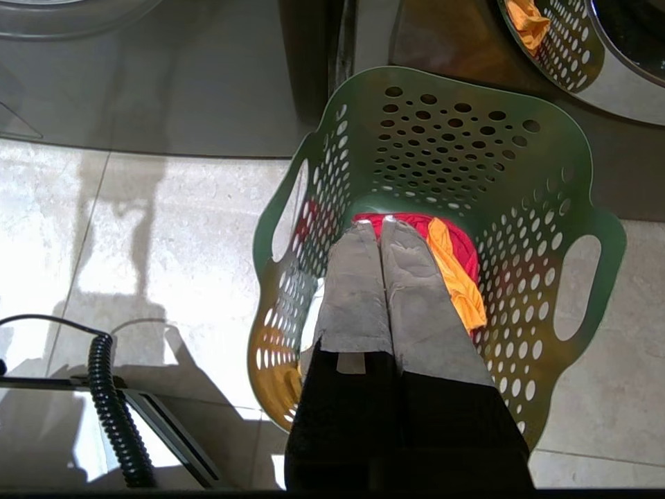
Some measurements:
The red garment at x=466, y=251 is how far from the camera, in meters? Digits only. 0.636
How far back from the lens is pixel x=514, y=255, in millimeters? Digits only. 576
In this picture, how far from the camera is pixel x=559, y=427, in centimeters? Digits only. 67.4
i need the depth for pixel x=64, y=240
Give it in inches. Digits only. 29.6
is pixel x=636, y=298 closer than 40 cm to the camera No.
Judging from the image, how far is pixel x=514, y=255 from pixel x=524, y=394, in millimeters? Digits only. 199
